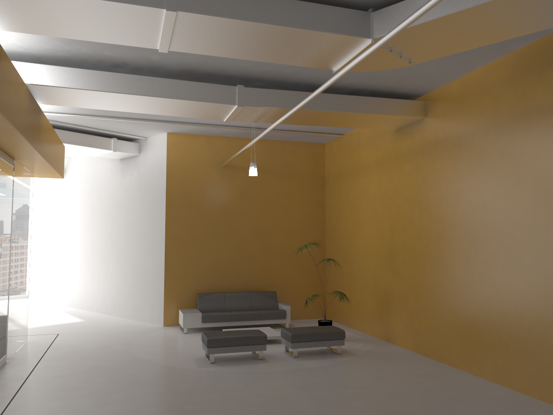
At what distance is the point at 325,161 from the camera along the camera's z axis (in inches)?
490

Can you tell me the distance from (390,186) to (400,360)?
10.8 feet

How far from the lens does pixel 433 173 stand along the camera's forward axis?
807cm

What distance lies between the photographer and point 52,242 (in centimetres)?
1523

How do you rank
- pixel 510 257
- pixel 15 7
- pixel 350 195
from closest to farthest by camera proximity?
pixel 15 7
pixel 510 257
pixel 350 195

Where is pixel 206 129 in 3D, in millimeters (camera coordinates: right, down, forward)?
(-1620, -1781, 11006)

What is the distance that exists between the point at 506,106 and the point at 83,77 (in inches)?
230

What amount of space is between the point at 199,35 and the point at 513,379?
581 centimetres

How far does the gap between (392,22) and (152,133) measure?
25.0 ft

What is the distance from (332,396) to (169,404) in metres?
2.01

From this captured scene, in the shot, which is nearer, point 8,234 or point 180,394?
point 180,394

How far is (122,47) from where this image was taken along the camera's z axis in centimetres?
633

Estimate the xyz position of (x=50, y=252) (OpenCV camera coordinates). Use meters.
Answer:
(-7.22, 1.44, 15.30)

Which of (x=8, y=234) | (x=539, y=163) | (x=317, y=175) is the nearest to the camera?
(x=539, y=163)

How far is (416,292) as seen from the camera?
8459mm

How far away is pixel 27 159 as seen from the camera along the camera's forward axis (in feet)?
25.7

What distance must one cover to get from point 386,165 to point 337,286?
351 centimetres

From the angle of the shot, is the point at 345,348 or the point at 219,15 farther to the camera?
the point at 345,348

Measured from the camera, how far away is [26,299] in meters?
9.22

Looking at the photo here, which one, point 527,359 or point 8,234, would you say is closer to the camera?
point 527,359

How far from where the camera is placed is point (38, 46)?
6297 millimetres

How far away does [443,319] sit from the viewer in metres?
7.73

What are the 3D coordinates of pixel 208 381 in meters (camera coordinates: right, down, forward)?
(-0.95, 2.42, 6.66)
